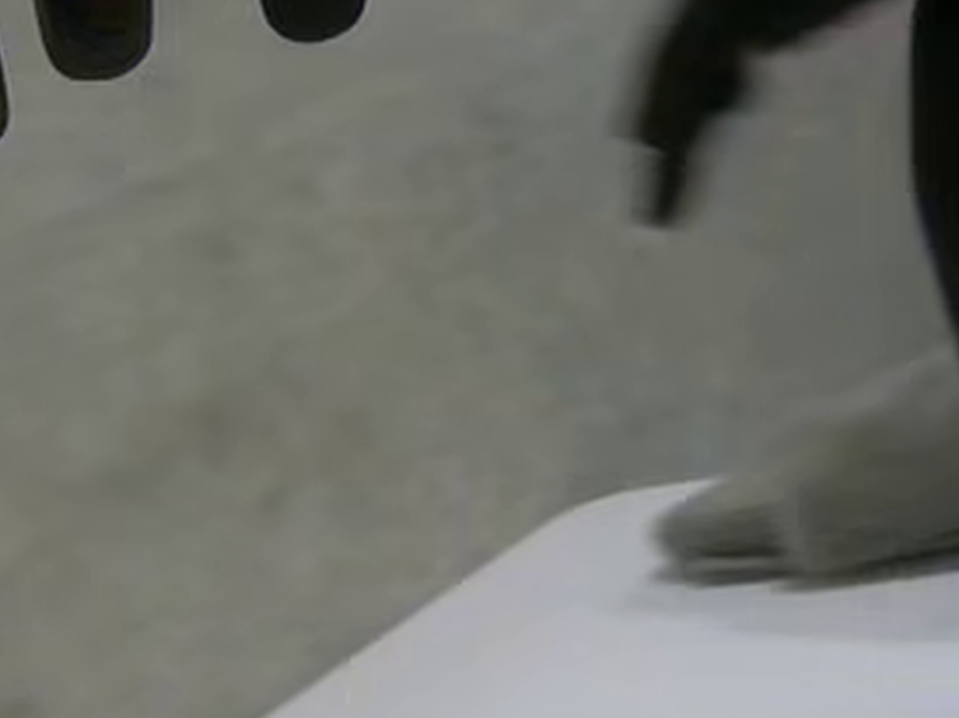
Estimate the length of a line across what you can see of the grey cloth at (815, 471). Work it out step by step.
True size ≈ 7.4 cm
Endpoints: (804, 415), (835, 573)
Size in pixels = √((835 − 804)² + (573 − 415)²) = 161 px
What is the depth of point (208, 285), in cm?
80.1
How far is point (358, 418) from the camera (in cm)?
86.1
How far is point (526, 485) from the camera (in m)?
0.944
